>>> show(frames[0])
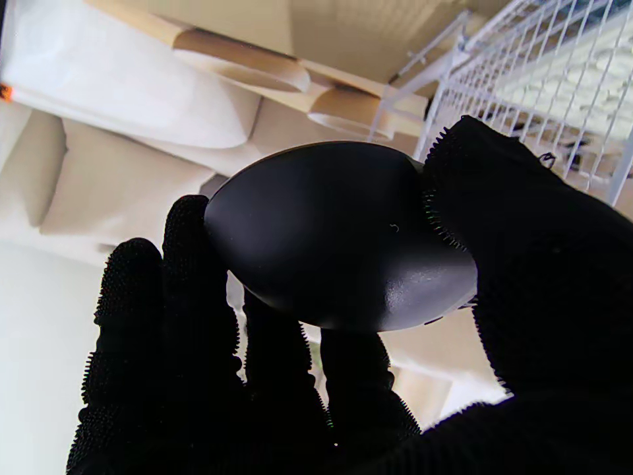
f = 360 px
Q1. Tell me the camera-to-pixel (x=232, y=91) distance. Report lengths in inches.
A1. Roughly 22.6 in

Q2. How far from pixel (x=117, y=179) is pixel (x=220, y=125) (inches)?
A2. Roughly 7.6 in

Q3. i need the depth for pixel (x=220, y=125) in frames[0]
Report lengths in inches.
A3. Roughly 22.7 in

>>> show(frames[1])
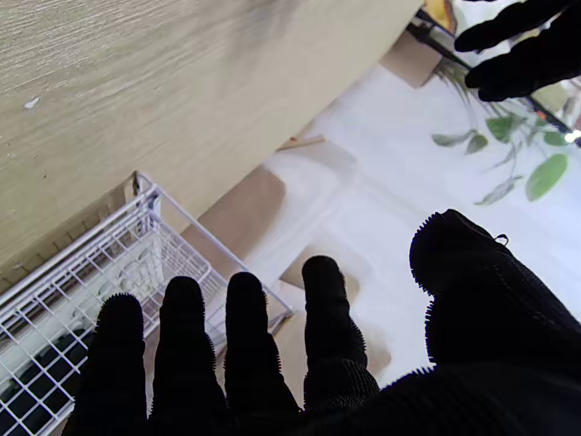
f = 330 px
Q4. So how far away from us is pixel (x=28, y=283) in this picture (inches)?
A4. Roughly 9.7 in

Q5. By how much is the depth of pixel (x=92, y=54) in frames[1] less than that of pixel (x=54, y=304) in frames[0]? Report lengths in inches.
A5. 18.4 in

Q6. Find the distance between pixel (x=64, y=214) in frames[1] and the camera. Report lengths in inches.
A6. Roughly 9.0 in

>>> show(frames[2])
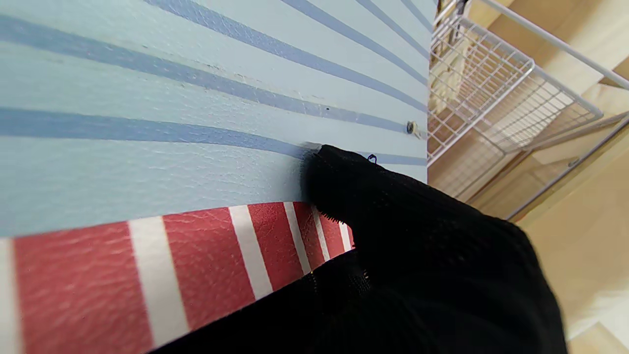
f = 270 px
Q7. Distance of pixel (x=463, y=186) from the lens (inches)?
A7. Roughly 17.2 in

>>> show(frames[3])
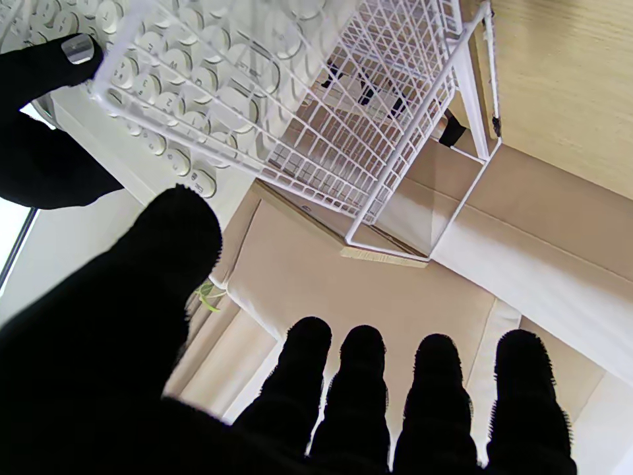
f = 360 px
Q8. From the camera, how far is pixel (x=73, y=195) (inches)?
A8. Roughly 9.2 in

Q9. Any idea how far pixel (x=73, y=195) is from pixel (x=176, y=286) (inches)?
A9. Roughly 8.7 in

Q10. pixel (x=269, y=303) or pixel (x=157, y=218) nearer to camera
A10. Pixel (x=157, y=218)

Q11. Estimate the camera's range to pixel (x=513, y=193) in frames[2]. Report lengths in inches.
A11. Roughly 15.9 in

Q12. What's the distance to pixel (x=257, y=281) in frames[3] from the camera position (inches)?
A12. Roughly 20.3 in

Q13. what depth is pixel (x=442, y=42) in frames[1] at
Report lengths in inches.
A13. Roughly 33.3 in

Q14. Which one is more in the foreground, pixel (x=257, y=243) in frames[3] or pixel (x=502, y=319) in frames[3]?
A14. Pixel (x=502, y=319) in frames[3]

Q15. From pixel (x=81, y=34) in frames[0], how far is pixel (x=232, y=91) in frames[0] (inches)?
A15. Roughly 9.4 in

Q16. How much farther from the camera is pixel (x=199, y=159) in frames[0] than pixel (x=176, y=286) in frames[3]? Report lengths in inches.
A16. 20.5 in

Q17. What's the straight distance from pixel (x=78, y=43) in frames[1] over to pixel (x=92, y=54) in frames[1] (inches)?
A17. Roughly 0.4 in

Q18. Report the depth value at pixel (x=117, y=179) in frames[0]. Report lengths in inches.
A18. Roughly 22.8 in

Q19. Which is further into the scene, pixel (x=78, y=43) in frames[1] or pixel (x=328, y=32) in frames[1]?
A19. Pixel (x=328, y=32) in frames[1]

